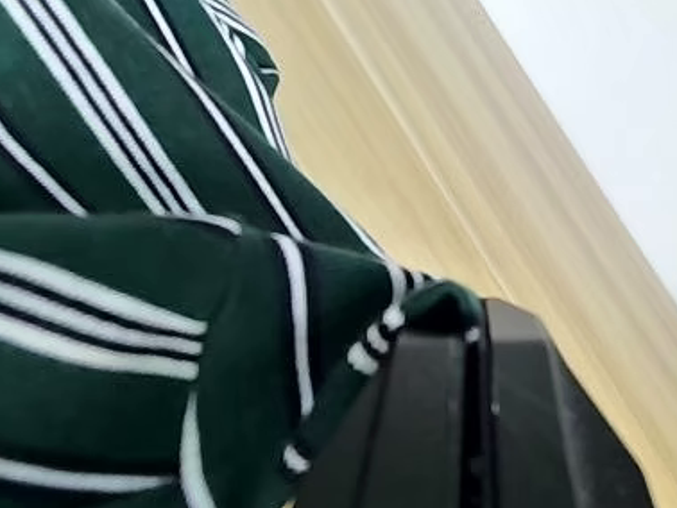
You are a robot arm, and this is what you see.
Prompt: From the camera's point of view, is the spot at pixel column 86, row 251 or the spot at pixel column 264, row 147 farther away?
Response: The spot at pixel column 264, row 147.

Prompt: is the spot at pixel column 124, row 335 behind the spot at pixel column 668, row 194 depth-wise
Response: Nope.

Prompt: What's the distance from my viewpoint to the spot at pixel column 326, row 335 in cm? A rough figure will do.
Response: Roughly 10 cm.

Prompt: Report the depth value at the spot at pixel column 24, row 165. [cm] A rough figure will do.
Response: Roughly 12 cm.

